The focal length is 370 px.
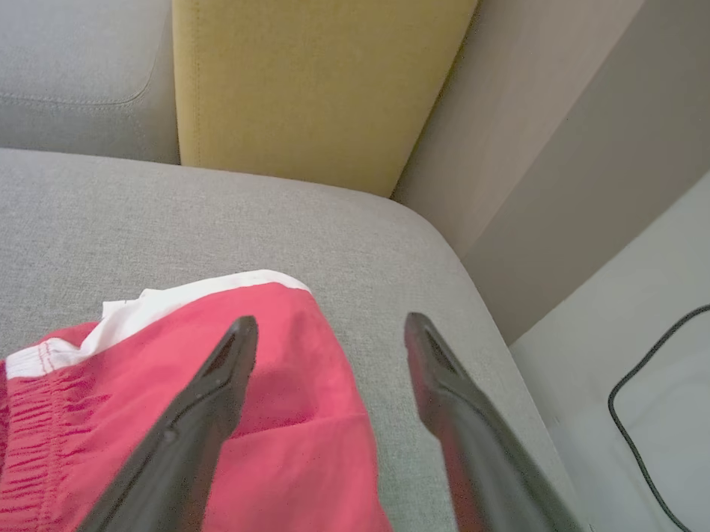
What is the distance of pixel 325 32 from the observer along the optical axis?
0.38 m

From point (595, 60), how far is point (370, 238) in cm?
23.0

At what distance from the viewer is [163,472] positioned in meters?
0.06

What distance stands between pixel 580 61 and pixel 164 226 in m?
0.36

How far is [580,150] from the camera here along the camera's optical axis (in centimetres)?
37.3

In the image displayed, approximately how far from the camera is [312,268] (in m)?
0.29

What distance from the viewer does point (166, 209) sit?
0.939 ft

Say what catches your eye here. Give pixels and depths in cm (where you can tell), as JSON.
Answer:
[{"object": "plain wall", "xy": [593, 132], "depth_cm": 36.2}, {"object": "black cable", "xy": [610, 401]}]

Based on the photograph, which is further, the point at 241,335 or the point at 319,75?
the point at 319,75

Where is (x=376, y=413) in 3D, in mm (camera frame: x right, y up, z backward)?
(13, -90, -219)

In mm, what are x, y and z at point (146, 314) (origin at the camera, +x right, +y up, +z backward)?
(-102, -24, -170)

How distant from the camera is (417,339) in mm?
96

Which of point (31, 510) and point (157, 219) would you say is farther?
point (157, 219)

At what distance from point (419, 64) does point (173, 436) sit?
0.45 metres

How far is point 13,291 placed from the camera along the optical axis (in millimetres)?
193

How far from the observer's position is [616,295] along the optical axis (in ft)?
1.74

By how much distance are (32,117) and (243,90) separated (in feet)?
0.83
